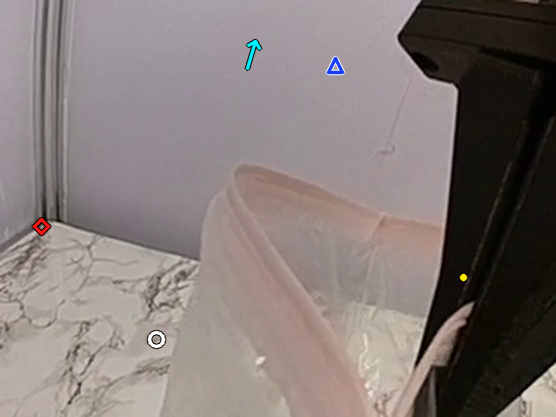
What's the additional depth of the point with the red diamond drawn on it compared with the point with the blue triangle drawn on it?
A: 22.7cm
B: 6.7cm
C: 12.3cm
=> C
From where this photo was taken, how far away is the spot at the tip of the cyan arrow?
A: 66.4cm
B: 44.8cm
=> A
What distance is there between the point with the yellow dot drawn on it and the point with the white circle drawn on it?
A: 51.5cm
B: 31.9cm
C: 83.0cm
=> A
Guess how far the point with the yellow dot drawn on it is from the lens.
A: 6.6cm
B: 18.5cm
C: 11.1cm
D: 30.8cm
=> C
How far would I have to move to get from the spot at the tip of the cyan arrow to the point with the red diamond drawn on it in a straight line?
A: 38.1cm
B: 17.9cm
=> A
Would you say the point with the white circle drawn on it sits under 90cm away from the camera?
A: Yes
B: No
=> A
